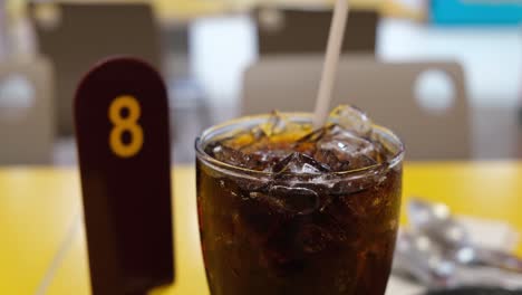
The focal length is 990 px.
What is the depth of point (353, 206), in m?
0.377
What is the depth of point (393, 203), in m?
0.395
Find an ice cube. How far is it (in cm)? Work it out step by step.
Pixel: (346, 150)
Endpoints: (317, 146), (379, 156)
Span in pixels = sqrt((379 - 317)^2 + (156 - 146)^2) = 63 px
Real span: about 2.5 cm
Depth = focal length * real span / span in pixels = 990 * 2.5 / 63 = 39.3 cm
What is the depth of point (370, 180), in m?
0.381
